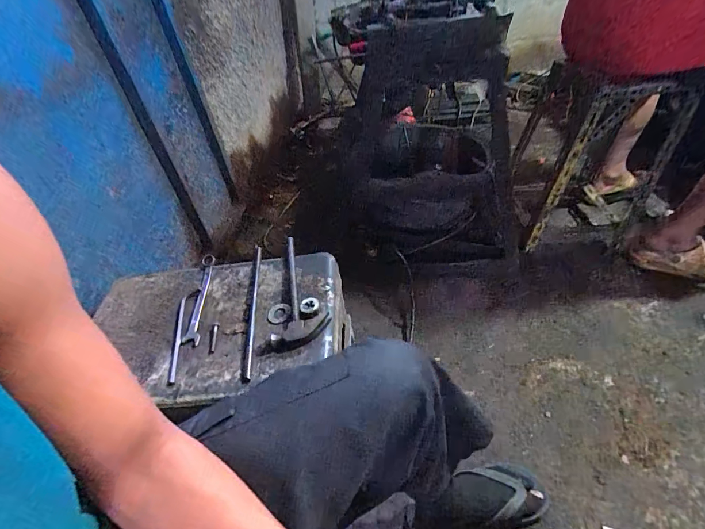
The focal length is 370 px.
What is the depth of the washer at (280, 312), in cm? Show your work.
Opposite edges: (267, 314), (290, 314)
True span ≈ 4.3 cm
Span in pixels = 290 - 267 = 23 px
Depth = focal length · true span / span in pixels = 370 · 4.3 / 23 = 69.2 cm
